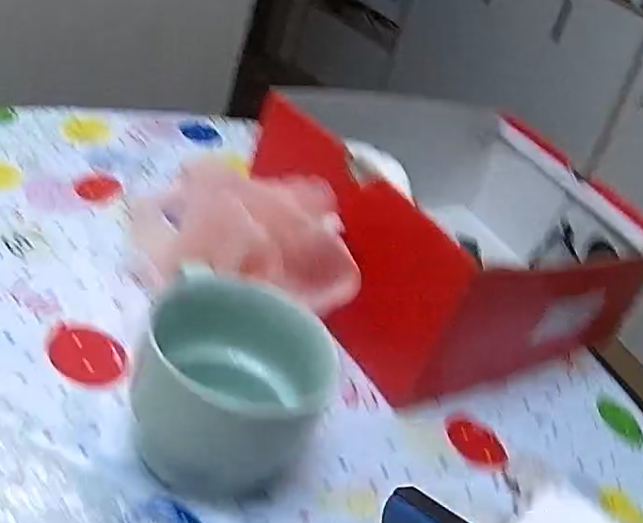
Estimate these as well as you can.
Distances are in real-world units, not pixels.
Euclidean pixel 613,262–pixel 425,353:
16 centimetres.
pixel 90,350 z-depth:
37 centimetres.
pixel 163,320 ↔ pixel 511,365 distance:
26 centimetres.
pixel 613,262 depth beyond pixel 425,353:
6 centimetres.
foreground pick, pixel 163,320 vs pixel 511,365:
Pixel 163,320.
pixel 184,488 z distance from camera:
31 centimetres.
